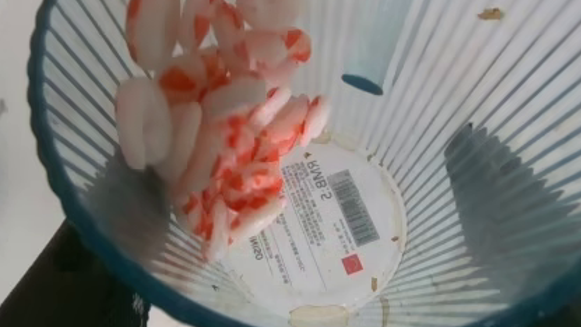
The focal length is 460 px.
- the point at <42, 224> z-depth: 33.7 cm
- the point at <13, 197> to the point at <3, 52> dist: 11.2 cm
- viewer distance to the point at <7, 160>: 31.5 cm
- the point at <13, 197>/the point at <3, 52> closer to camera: The point at <3, 52>
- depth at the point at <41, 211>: 33.1 cm
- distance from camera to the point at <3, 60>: 28.1 cm
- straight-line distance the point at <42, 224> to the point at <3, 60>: 12.5 cm
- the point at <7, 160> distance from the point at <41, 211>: 4.5 cm
